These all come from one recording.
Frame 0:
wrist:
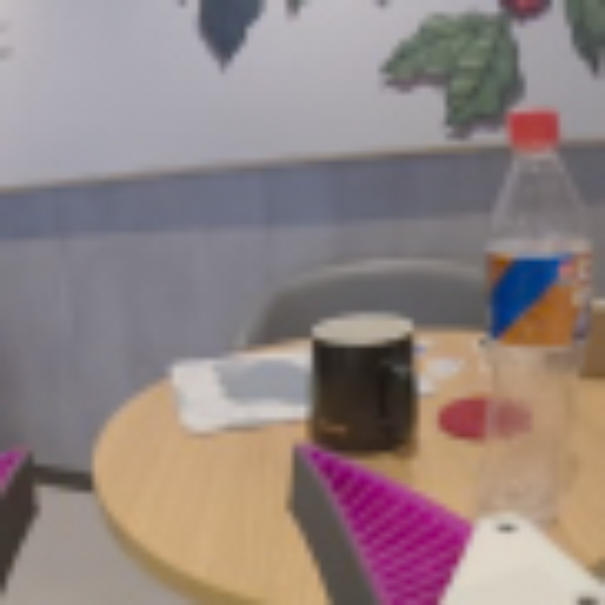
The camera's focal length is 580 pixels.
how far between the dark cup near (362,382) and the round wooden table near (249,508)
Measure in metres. Roughly 0.13 m
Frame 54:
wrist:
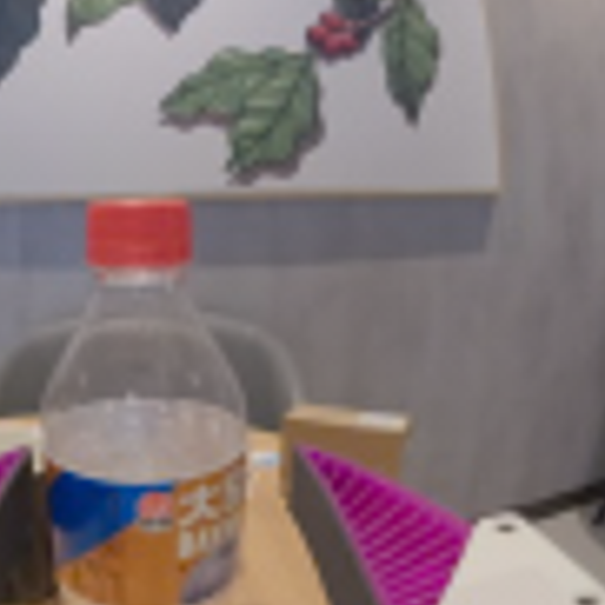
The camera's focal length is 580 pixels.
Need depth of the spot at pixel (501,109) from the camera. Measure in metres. Roughly 1.44 m
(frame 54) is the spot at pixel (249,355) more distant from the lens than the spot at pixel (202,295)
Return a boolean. False
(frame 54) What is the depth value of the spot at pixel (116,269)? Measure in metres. Roughly 0.15 m
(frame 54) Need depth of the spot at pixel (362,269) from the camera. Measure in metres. Roughly 1.42 m
